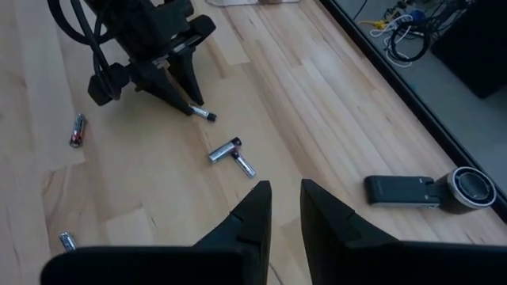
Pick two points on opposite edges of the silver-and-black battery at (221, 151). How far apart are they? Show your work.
Physical size ~ 4.9 cm
Endpoints: (210, 159), (240, 140)
Size in the image = sqrt((240 - 210)**2 + (159 - 140)**2) = 36 px
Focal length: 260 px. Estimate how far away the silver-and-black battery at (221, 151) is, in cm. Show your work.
Depth = focal length * physical size / size in the image = 260 * 4.9 / 36 = 35.4 cm
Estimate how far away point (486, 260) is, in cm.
3.5
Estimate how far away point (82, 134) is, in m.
0.320
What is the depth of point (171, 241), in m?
0.283
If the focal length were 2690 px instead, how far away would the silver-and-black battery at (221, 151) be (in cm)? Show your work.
Depth = focal length * physical size / size in the image = 2690 * 4.9 / 36 = 366.1 cm
